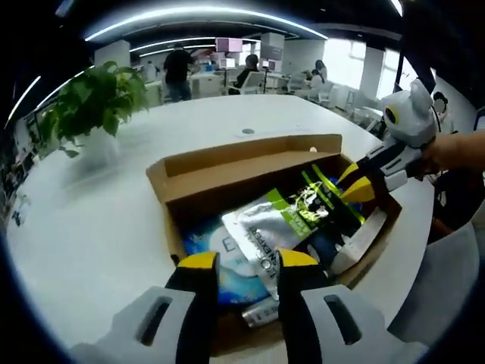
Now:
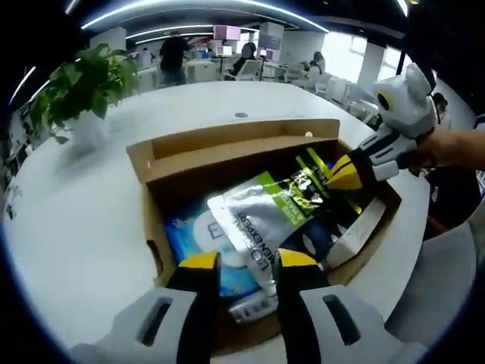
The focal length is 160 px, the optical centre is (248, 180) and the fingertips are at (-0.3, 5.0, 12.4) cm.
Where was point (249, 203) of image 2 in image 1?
[259, 218]
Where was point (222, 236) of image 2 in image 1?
[235, 249]
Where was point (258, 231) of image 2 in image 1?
[267, 243]
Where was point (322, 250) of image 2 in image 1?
[326, 259]
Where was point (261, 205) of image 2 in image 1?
[269, 219]
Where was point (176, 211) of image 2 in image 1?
[193, 227]
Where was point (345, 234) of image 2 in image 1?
[347, 244]
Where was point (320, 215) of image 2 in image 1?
[325, 226]
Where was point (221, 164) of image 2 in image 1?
[233, 183]
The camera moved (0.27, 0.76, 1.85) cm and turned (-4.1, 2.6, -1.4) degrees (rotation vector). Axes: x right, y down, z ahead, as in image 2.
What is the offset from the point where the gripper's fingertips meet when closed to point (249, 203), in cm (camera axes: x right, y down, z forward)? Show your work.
Same point in image 1: (259, 218)
Lens distortion: small
Corrected for the turn = (259, 218) rotated by (4.1, -2.6, 1.4) degrees = (251, 206)
Parallax in y = 206 − 203 = 3 px, too small to triangulate
Depth by eye ≈ 17.4 cm
Right of the camera = (x − centre x) × depth ÷ focal length = (249 − 248) × 17.4 ÷ 160 = 0.1 cm
Down from the camera = (y − centre y) × depth ÷ focal length = (203 − 180) × 17.4 ÷ 160 = 2.5 cm
From the fingertips = (right, down, depth) − fingertips = (0.1, 2.5, 17.4) − (-0.3, 5.0, 12.4) = (0.4, -2.5, 5.0) cm
Between the fingers? no
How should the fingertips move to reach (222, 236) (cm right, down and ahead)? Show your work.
Same point in image 1: (235, 249)
Lens distortion: small
Corrected for the turn = (235, 249) rotated by (4.1, -2.6, 1.4) degrees = (227, 236)
Parallax in x = 227 − 222 = 5 px, too small to triangulate
Depth by eye ≈ 15.7 cm
Right of the camera ≈ -2.7 cm
Down from the camera ≈ 5.7 cm
From the fingertips = (right, down, depth) − fingertips = (-2.7, 5.7, 15.7) − (-0.3, 5.0, 12.4) = (-2.4, 0.7, 3.3) cm
Between the fingers? no
